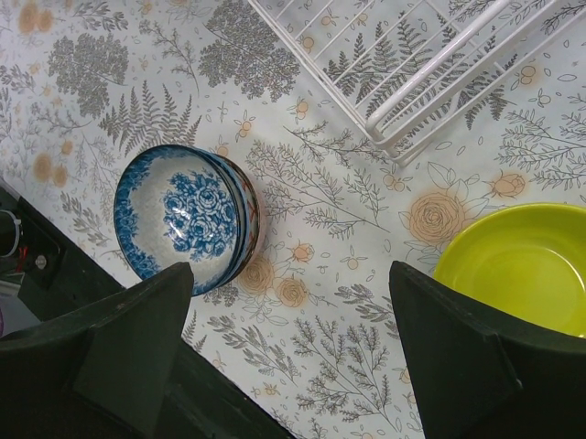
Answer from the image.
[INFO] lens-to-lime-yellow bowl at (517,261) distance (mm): 231
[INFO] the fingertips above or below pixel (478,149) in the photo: below
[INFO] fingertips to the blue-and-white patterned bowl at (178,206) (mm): 205
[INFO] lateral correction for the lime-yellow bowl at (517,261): right
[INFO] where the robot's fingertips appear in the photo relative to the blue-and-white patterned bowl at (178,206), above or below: below
